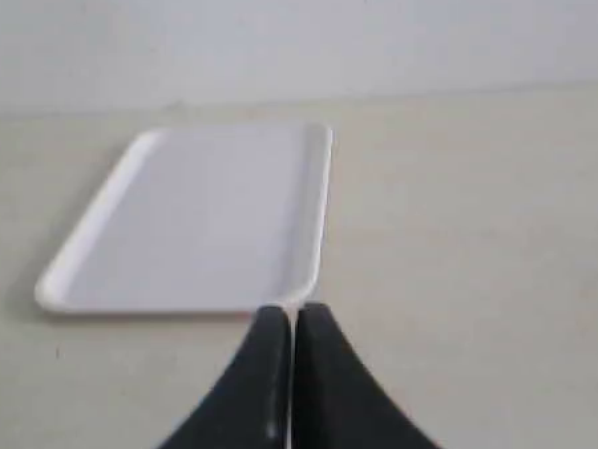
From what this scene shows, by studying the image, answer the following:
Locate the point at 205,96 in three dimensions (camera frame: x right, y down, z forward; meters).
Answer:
(-0.101, -0.138, 0.698)

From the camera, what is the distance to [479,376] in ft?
1.187

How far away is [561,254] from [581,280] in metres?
0.027

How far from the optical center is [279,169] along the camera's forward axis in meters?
0.563

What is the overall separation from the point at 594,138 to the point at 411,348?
29.8cm

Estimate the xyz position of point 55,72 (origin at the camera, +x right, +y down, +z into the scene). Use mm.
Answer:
(-263, -164, 700)

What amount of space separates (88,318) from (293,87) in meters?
0.347

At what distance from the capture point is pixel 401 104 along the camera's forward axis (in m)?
0.663

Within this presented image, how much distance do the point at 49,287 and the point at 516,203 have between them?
340 millimetres

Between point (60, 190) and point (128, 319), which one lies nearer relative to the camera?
point (128, 319)

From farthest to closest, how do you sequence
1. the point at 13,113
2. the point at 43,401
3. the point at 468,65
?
the point at 13,113 → the point at 468,65 → the point at 43,401

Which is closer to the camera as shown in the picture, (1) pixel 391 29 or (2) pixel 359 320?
(2) pixel 359 320

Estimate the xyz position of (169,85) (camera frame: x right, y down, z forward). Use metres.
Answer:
(-0.139, -0.149, 0.695)

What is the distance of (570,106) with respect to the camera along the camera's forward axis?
2.030 ft

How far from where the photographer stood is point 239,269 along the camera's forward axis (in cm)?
45.3

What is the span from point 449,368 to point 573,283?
0.108 meters

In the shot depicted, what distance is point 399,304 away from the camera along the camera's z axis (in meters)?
0.414

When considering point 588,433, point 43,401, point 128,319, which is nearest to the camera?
point 588,433

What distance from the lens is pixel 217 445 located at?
2.96 inches

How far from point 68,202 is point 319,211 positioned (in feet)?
0.733

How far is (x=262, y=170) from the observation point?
1.851 ft

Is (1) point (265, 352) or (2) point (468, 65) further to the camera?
(2) point (468, 65)

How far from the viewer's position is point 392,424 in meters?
0.081
